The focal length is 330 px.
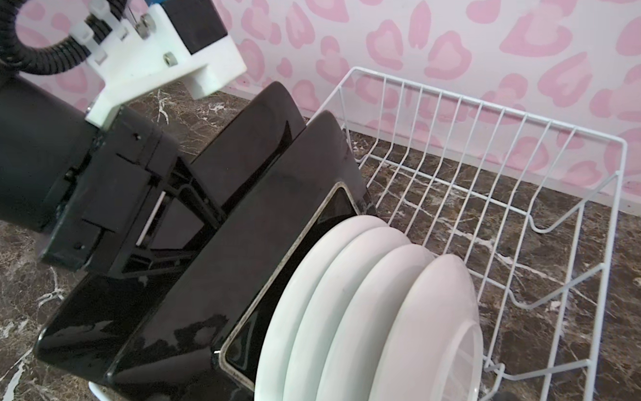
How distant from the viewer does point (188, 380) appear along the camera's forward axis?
16.9 cm

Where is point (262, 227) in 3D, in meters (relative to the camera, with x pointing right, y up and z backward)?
(-0.035, -0.016, -0.200)

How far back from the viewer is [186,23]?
0.577 ft

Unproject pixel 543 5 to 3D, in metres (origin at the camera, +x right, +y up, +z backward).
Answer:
(0.245, 0.199, -0.367)

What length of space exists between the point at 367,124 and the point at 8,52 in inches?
19.70

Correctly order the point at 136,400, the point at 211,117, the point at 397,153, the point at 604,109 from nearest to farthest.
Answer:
the point at 136,400, the point at 604,109, the point at 397,153, the point at 211,117

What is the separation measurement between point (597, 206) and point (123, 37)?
0.551 m

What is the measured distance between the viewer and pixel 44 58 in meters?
0.146

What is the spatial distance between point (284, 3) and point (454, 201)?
0.376 meters

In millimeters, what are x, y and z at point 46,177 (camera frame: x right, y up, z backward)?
(-111, 8, -135)

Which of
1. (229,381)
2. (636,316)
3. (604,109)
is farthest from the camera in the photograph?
(604,109)

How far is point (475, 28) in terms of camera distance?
1.353 feet

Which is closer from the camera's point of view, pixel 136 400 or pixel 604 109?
pixel 136 400

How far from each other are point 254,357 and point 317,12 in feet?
1.530

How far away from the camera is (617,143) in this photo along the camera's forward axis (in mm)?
417

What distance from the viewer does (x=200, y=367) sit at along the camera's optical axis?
17.1 centimetres

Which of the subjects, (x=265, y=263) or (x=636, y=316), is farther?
(x=636, y=316)

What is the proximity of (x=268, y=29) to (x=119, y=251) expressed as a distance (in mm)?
508

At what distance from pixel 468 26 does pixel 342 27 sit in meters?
0.175

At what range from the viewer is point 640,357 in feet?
1.052

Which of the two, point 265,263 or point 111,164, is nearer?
point 111,164

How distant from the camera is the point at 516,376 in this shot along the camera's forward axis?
0.318 m

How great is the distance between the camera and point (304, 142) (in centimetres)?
22.9
